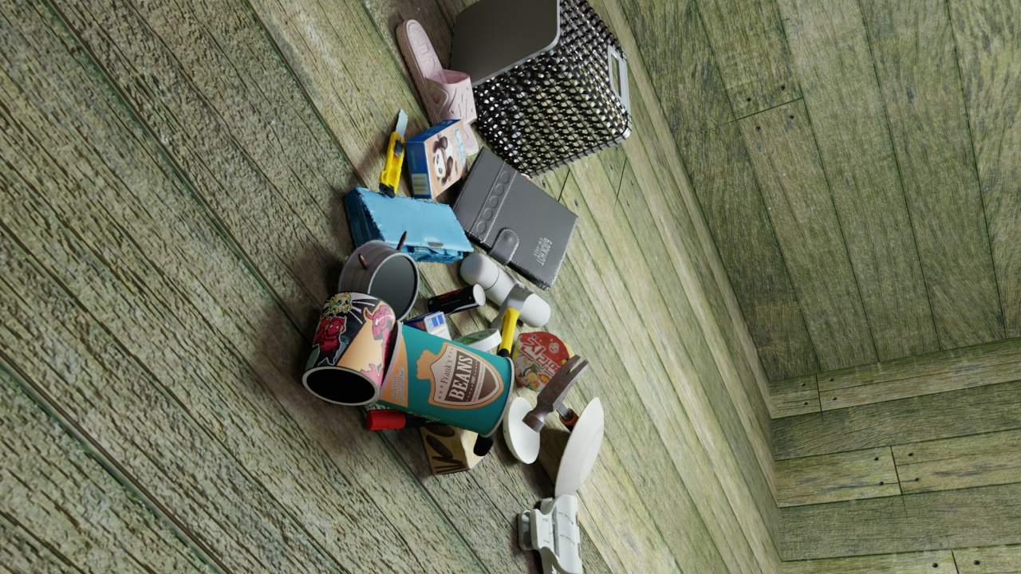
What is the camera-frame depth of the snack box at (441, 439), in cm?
96.1
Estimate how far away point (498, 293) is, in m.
1.19
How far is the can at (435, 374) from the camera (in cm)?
86.2
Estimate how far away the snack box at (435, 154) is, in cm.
111.5
